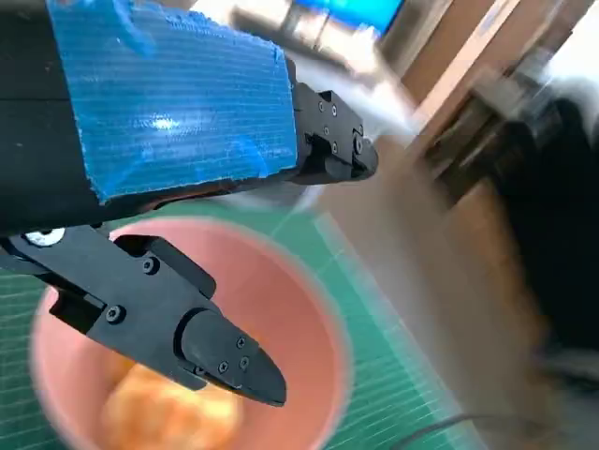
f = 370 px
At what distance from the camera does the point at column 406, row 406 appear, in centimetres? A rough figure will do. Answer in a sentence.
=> The point at column 406, row 406 is at a depth of 39 cm.
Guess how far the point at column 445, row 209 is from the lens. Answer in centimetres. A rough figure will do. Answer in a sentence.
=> The point at column 445, row 209 appears at a camera distance of 282 cm.
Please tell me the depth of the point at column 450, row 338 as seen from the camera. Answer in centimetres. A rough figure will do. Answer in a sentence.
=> The point at column 450, row 338 has a depth from the camera of 176 cm.
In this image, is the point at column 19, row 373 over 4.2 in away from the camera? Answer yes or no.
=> yes
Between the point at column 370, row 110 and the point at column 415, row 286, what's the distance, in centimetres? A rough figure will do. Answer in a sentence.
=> As the crow flies, the point at column 370, row 110 to the point at column 415, row 286 is 119 cm.
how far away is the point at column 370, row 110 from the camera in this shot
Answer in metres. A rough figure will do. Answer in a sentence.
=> Relative to the camera, the point at column 370, row 110 sits at a depth of 1.02 m.
